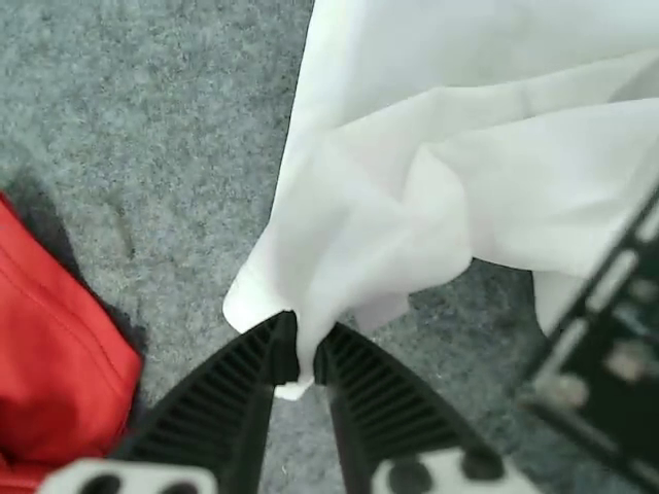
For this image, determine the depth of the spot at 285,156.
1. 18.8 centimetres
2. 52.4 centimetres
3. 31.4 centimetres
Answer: 1. 18.8 centimetres
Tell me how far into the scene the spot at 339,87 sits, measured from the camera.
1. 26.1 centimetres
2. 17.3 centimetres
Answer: 2. 17.3 centimetres
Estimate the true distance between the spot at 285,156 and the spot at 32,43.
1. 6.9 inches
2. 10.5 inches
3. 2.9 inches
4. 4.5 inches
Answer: 4. 4.5 inches
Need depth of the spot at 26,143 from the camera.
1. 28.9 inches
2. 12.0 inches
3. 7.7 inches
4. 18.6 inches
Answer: 3. 7.7 inches
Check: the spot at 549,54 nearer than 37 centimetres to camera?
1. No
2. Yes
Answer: 2. Yes
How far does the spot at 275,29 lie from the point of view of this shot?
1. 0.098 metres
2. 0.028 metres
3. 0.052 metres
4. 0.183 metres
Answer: 4. 0.183 metres
